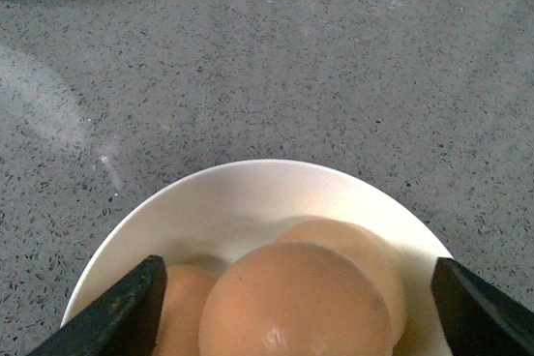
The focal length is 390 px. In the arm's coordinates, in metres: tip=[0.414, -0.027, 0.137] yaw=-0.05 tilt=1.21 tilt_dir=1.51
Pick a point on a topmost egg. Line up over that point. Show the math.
Topmost egg: at (295, 341)
Spot straight below the gripper: (292, 268)
Gap right in the image ≈ -0.003 m
Gap up in the image ≈ -0.025 m
Image right, in the arm's axes = (cos(yaw), sin(yaw)) = (cos(-0.05), sin(-0.05)) = (0.999, -0.050)
Image up, in the arm's axes = (-sin(yaw), cos(yaw)) = (0.050, 0.999)
Move = gap right * image right + gap up * image up = -0.003 * (0.999, -0.050) + (-0.025) * (0.050, 0.999) = (-0.004, -0.025) m
Target = tip + move = (0.414, -0.027) + (-0.004, -0.025) = (0.410, -0.052) m
Length of the move = sqrt((-0.004)^2 + (-0.025)^2) = 0.025 m
Lined up before the move (within 0.02 m)? 0.025 >= 0.02, so no
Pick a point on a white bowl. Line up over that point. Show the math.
White bowl: at (242, 177)
Spot straight below the gripper: (292, 268)
Gap right in the image ≈ -0.015 m
Gap up in the image ≈ 0.039 m
Image right, in the arm's axes = (cos(yaw), sin(yaw)) = (cos(-0.05), sin(-0.05)) = (0.999, -0.050)
Image up, in the arm's axes = (-sin(yaw), cos(yaw)) = (0.050, 0.999)
Move = gap right * image right + gap up * image up = -0.015 * (0.999, -0.050) + 0.039 * (0.050, 0.999) = (-0.013, 0.040) m
Target = tip + move = (0.414, -0.027) + (-0.013, 0.040) = (0.401, 0.013) m
Length of the move = sqrt((-0.013)^2 + 0.040^2) = 0.042 m
Lined up before the move (within 0.02 m)? 0.042 >= 0.02, so no
